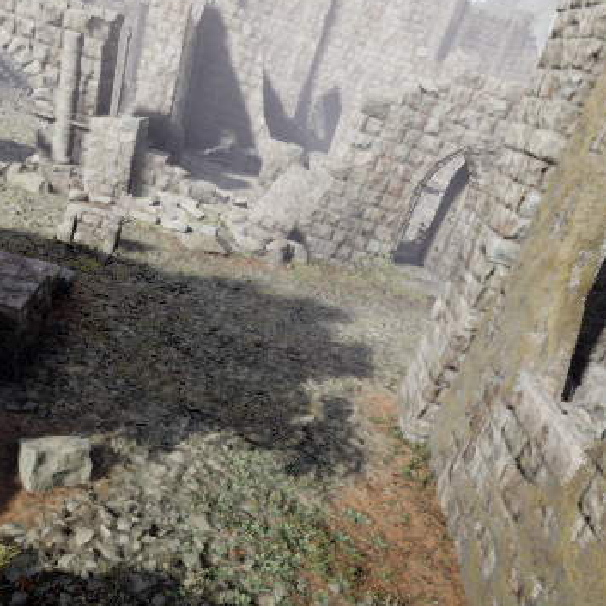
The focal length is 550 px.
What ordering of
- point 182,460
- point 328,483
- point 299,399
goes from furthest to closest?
point 299,399 → point 328,483 → point 182,460

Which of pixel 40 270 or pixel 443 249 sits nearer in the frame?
pixel 40 270

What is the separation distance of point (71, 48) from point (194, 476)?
43.7 feet

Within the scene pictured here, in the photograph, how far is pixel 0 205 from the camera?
14183mm

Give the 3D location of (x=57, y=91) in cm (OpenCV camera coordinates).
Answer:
(-701, -594, 1582)

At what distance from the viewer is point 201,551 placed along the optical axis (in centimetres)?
573

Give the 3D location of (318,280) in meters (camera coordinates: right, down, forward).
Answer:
(0.41, -0.58, 15.99)

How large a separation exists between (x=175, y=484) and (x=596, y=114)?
6.88 metres

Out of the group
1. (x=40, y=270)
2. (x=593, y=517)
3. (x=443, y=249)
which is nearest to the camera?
(x=593, y=517)

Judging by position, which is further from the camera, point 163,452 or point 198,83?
point 198,83

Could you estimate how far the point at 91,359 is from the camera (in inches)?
343

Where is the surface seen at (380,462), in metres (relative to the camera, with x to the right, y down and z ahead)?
(1.17, 2.48, 8.33)

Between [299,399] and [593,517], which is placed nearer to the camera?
[593,517]

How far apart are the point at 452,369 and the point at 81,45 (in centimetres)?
1344

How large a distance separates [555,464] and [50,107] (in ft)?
52.3

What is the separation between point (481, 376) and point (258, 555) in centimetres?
404

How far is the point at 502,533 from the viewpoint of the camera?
6074mm

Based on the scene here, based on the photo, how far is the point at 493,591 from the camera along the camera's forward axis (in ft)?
19.3

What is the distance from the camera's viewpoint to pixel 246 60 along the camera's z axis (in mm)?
24891

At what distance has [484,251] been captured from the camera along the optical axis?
8358 millimetres

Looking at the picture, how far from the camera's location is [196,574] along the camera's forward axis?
5478 millimetres

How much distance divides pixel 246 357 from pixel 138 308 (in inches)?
98.2

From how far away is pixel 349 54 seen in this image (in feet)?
112
